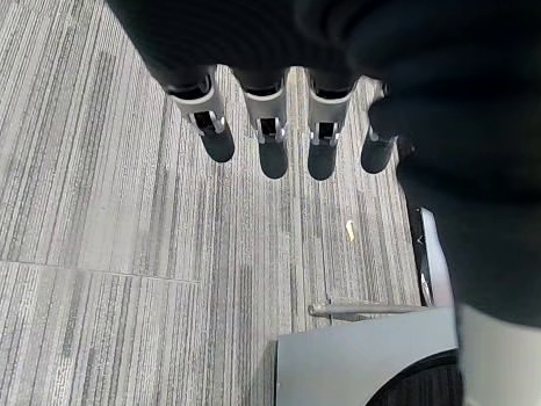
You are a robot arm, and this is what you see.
In this picture, how far from the camera is the point at (496, 339)?
1. 10.0 cm
2. 6.2 cm
Answer:
2
Tell me the distance from the viewpoint to the point at (428, 370).
1. 4.1 cm
2. 8.6 cm
3. 17.8 cm
4. 36.9 cm
Answer:
4
Compare the depth of the point at (401, 117) and the point at (372, 157); which is closer to the camera?
1. the point at (401, 117)
2. the point at (372, 157)
Answer:
1
How much distance lies between the point at (496, 339) and the point at (401, 117), point to point?
1. 8.2 cm
2. 4.4 cm
Answer:
2
How far back from the lens is the point at (84, 139)?
1. 114.5 cm
2. 321.2 cm
3. 191.8 cm
4. 68.4 cm
Answer:
4
Please tell me the depth of the point at (103, 328) as seen from the camera.
1. 107.1 cm
2. 32.0 cm
3. 58.5 cm
4. 196.2 cm
Answer:
3
What distance is the point at (170, 397) from the camera at?
1. 201.6 cm
2. 60.3 cm
3. 110.2 cm
Answer:
2
